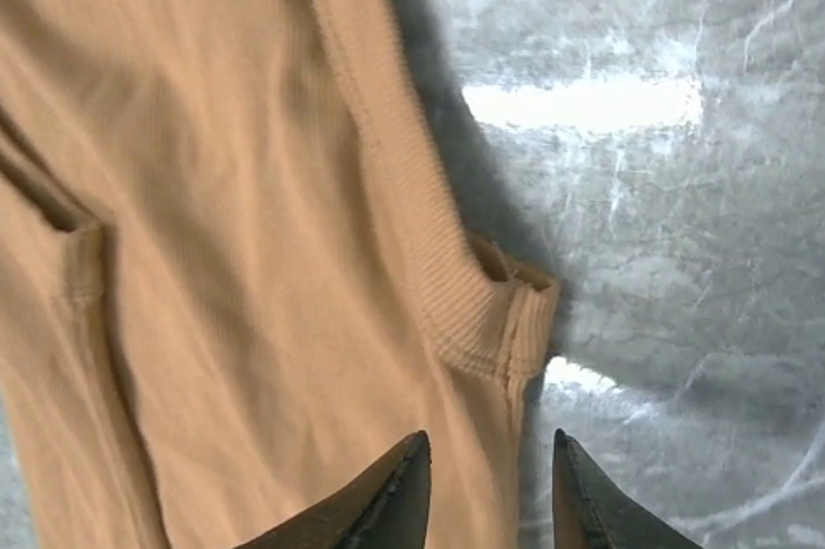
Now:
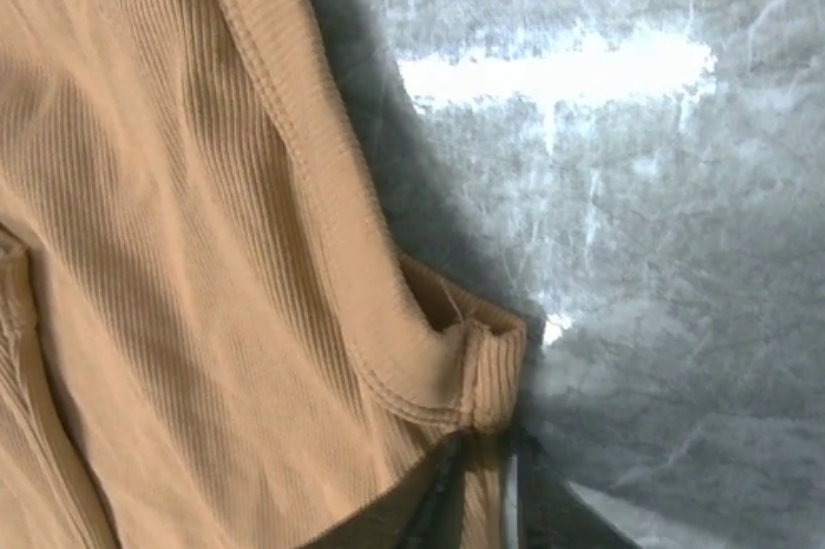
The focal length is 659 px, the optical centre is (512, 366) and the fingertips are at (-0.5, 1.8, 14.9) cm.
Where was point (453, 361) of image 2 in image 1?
[498, 315]
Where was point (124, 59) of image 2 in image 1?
[225, 55]
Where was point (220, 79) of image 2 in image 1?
[308, 73]
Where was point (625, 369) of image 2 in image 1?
[640, 317]
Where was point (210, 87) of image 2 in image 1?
[300, 80]
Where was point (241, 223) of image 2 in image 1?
[316, 196]
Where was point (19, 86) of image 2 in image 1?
[116, 78]
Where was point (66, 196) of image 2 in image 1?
[152, 174]
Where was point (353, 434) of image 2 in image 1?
[399, 384]
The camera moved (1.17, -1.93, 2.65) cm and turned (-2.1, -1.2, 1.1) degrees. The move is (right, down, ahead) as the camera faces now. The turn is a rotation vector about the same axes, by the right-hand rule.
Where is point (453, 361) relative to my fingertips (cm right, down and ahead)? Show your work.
Match in image 1: (498, 315)
Lens distortion: small
Without the rotation = (498, 315) rotated by (2.1, 1.2, -1.1) degrees = (511, 291)
Disparity in y = 291 - 361 = -70 px
Pixels from centre = 291 - 366 = -75 px
Depth = (focal length · move down - pixels from centre · move ahead) / disparity = (659 · (-1.93) - (-75) · 2.65) / (-70) = (-1271.87 - (-198.75)) / (-70) = -1073.12 / (-70) = 15.3 cm
Right of the camera = (x - centre x) · depth / focal length = (453 - 512) · 15.3 / 659 = -1.4 cm
Down from the camera = (y - centre y) · depth / focal length = (361 - 366) · 15.3 / 659 = -0.1 cm
From the fingertips = (right, down, depth) - fingertips = (-1.4, -0.1, 15.3) - (-0.5, 1.8, 14.9) = (-0.9, -1.9, 0.4) cm
Would closing now pinch that exact spot? no
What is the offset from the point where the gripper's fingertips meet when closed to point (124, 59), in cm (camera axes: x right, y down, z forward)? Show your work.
Match in image 1: (225, 55)
Lens distortion: small
Without the rotation = (225, 55) rotated by (2.1, 1.2, -1.1) degrees = (230, 33)
Disparity in x = 230 - 124 = 106 px
Pixels from centre = 230 - 512 = -282 px
Depth = (focal length · move right - pixels from centre · move ahead) / disparity = (659 · 1.17 - (-282) · 2.65) / 106 = (771.03 - (-747.3)) / 106 = 1518.33 / 106 = 14.3 cm
Right of the camera ≈ -8.5 cm
Down from the camera ≈ -6.8 cm
From the fingertips = (right, down, depth) - fingertips = (-8.5, -6.8, 14.3) - (-0.5, 1.8, 14.9) = (-8.0, -8.6, -0.6) cm
Would closing now pinch that exact spot? no
